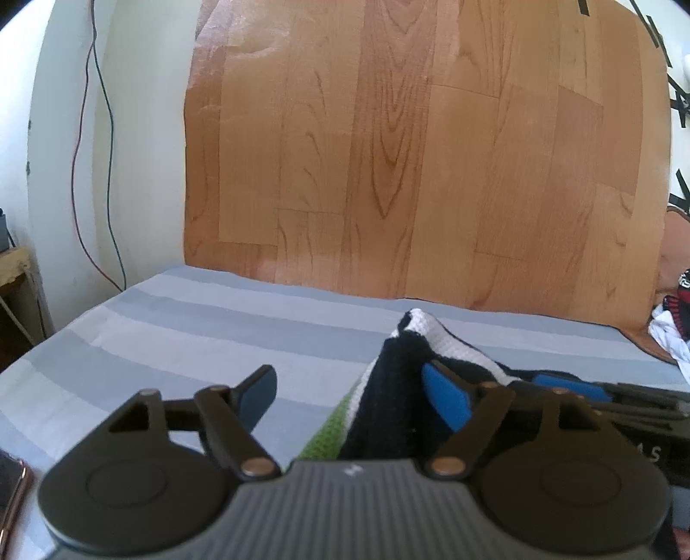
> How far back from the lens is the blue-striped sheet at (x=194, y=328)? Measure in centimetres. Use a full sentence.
Looking through the camera, the blue-striped sheet at (x=194, y=328) is about 30.5 centimetres away.
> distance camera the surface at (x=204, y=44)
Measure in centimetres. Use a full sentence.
In camera coordinates, the surface at (x=204, y=44) has a depth of 30.6 centimetres.
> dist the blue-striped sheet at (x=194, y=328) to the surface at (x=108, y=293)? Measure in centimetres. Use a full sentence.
The direct distance between the blue-striped sheet at (x=194, y=328) and the surface at (x=108, y=293) works out to 30.7 centimetres.
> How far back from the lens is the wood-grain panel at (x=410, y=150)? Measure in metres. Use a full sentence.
From where the picture was taken, the wood-grain panel at (x=410, y=150) is about 0.362 metres away.
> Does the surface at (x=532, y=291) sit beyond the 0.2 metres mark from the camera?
yes
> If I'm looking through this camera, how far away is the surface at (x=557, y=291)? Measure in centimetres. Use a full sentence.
The surface at (x=557, y=291) sits 40.7 centimetres from the camera.
